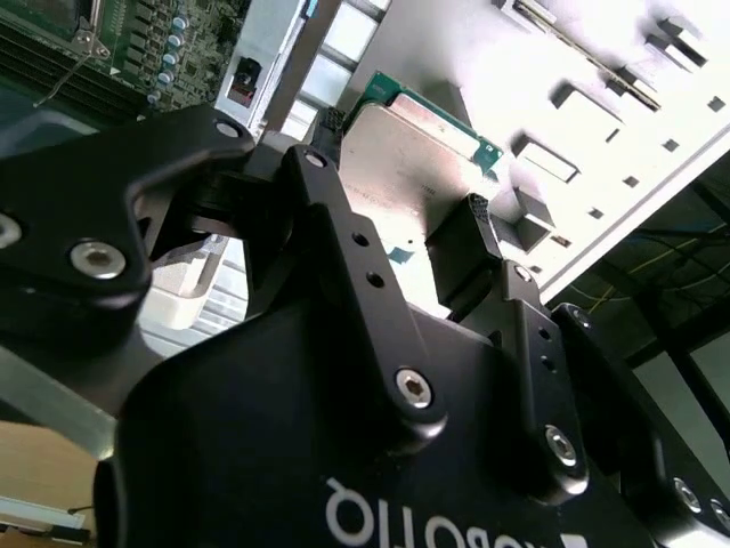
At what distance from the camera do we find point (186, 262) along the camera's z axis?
257mm

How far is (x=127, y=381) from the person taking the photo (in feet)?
0.209

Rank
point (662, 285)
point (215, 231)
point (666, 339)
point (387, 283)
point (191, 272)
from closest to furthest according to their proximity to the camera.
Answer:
point (387, 283) < point (215, 231) < point (191, 272) < point (666, 339) < point (662, 285)

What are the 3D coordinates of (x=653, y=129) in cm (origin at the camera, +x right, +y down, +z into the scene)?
(23.8, -11.7, 36.7)

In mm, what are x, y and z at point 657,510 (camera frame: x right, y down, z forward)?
(58, 47, 87)

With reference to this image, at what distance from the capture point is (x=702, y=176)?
3.985ft

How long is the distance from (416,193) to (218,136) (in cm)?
6.9

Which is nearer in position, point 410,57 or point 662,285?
point 410,57

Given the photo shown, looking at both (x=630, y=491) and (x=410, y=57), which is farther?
(x=410, y=57)

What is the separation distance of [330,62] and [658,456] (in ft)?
1.068

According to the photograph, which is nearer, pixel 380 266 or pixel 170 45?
pixel 380 266

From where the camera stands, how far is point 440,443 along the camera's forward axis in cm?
7.3

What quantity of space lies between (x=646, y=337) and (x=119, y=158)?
6.494ft

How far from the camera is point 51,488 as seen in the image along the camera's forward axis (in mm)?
1132

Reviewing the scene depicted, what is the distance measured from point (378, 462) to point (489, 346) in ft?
0.145

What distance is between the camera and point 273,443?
0.197 feet

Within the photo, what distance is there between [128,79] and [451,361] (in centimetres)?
34.9

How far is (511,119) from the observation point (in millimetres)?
358

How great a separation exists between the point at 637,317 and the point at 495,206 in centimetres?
151.1

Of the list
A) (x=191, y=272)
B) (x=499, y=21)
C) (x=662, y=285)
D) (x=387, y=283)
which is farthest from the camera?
(x=662, y=285)

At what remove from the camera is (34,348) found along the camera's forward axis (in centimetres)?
6.0

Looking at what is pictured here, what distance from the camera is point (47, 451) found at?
3.331 ft

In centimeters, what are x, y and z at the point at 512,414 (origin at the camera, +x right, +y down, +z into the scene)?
(2.7, 2.6, 8.2)
